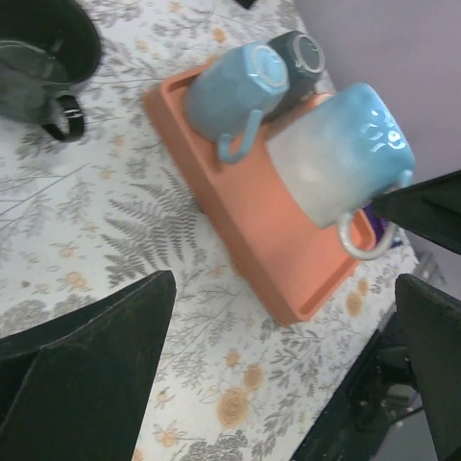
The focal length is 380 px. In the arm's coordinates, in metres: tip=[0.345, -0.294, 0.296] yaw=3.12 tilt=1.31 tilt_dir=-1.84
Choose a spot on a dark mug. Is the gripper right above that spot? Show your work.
Dark mug: at (43, 42)
Where the gripper would land: (84, 325)
Gap right in the image ≈ -0.085 m
Gap up in the image ≈ 0.247 m
Image right, in the arm's axes = (cos(yaw), sin(yaw)) = (cos(3.12), sin(3.12)) = (-1.000, 0.022)
Image up, in the arm's axes = (-sin(yaw), cos(yaw)) = (-0.022, -1.000)
Move = gap right × image right + gap up × image up = -0.085 × (-1.000, 0.022) + 0.247 × (-0.022, -1.000) = (0.080, -0.249) m
New position = tip + move = (0.345, -0.294) + (0.080, -0.249) = (0.425, -0.543) m
Distance to move = √(0.080² + (-0.249)²) = 0.262 m
Lined up (within 0.02 m)? 0.262 ≥ 0.02, so no
